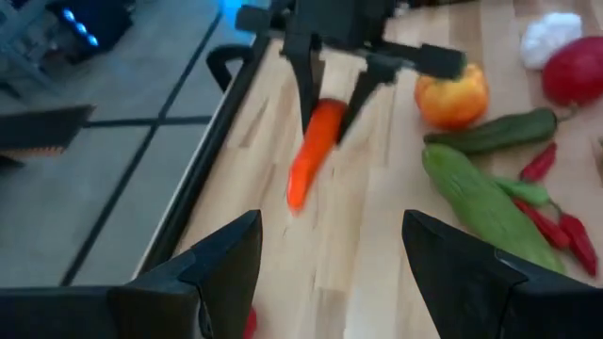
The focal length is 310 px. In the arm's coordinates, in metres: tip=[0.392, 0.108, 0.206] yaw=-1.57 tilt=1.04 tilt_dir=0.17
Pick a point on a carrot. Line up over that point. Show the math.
Carrot: pixel (311, 150)
Where the gripper would land: (384, 335)
Gap right in the picture ≈ -0.027 m
Gap up in the picture ≈ 0.110 m
Picture right, in the arm's axes = (cos(yaw), sin(yaw)) = (cos(-1.57), sin(-1.57)) = (0.001, -1.000)
Picture up, in the arm's axes = (-sin(yaw), cos(yaw)) = (1.000, 0.001)
Move = gap right × picture right + gap up × picture up = -0.027 × (0.001, -1.000) + 0.110 × (1.000, 0.001) = (0.110, 0.027) m
Goal = tip + move = (0.392, 0.108) + (0.110, 0.027) = (0.502, 0.135) m
Distance to move = √(0.110² + 0.027²) = 0.113 m
Lined up before moving (within 0.02 m)? 0.113 ≥ 0.02, so no
